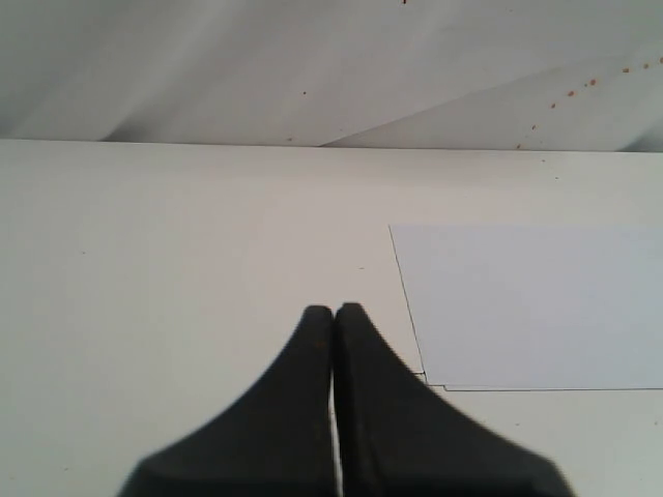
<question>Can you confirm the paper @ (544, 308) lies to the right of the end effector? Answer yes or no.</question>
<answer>Yes</answer>
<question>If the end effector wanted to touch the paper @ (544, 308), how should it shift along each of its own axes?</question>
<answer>Right 0.181 m; down 0.146 m; forward 0.283 m</answer>
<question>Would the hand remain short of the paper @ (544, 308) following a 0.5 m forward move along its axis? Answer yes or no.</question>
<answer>No</answer>
